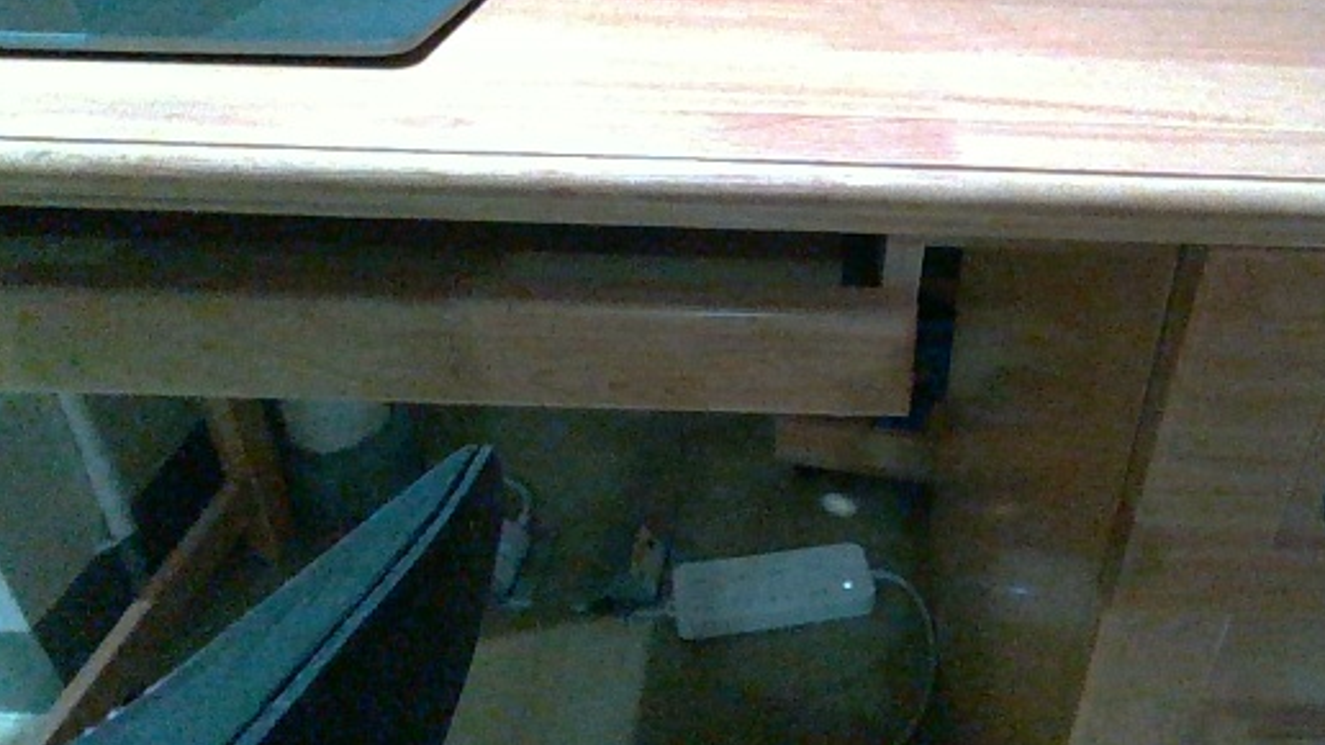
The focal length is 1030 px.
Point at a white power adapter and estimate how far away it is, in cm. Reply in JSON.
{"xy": [748, 602], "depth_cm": 105.1}
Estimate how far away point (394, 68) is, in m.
0.402
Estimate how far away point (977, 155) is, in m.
0.343
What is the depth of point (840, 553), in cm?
108.9
